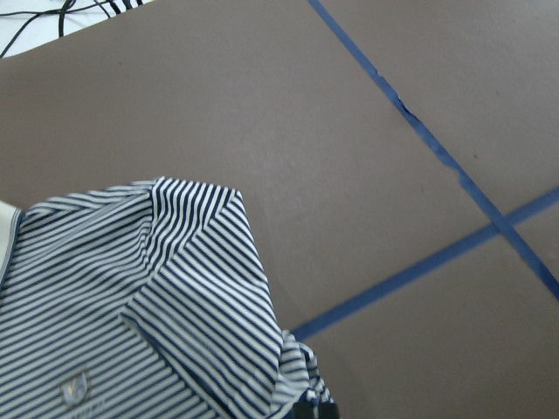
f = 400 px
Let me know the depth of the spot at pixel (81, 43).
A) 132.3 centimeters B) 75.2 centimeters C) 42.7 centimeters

C

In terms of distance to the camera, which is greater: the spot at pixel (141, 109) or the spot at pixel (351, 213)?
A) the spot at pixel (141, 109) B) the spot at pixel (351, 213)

A

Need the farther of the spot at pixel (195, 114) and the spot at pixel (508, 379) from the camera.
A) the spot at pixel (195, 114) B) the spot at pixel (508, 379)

A

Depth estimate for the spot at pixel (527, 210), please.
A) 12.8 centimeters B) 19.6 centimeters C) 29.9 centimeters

C

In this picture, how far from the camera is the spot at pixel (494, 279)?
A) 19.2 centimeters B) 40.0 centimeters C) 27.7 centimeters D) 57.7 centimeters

C

